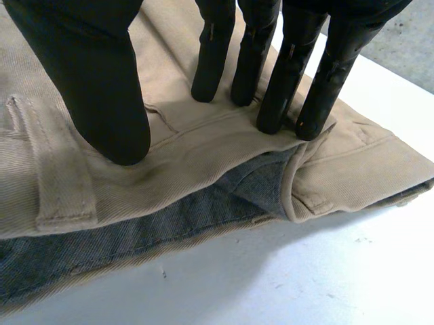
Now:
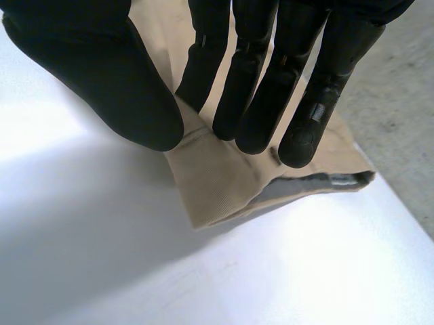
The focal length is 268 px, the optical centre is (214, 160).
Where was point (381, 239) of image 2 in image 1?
[432, 135]
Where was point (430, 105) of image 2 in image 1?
out of view
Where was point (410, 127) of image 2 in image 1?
[421, 18]
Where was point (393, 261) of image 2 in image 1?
out of view
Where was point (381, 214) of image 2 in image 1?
[422, 114]
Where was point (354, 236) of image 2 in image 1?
[405, 141]
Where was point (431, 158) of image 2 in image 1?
out of view
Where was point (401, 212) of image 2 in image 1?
out of view
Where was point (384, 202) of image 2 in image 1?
[421, 102]
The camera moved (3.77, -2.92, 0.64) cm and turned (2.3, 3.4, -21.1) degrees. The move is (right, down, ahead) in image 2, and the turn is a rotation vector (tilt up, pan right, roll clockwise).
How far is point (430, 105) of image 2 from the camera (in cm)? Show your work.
Match in image 1: out of view, so can't triangulate
Depth ≈ 50.5 cm
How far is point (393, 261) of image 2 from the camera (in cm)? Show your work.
Match in image 1: out of view, so can't triangulate
Depth ≈ 42.6 cm
